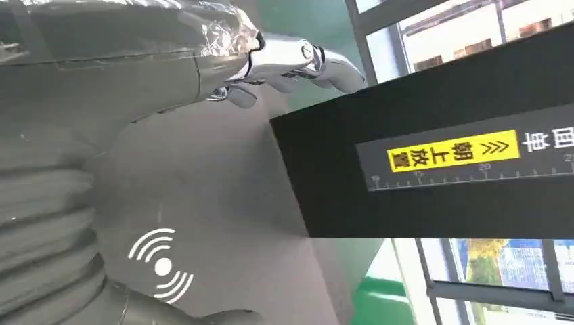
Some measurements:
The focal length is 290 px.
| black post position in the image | column 433, row 163 |
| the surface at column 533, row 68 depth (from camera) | 0.200m. |
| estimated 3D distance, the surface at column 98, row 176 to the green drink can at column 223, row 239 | No green drink can in view. |
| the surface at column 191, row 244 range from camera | 0.242m. |
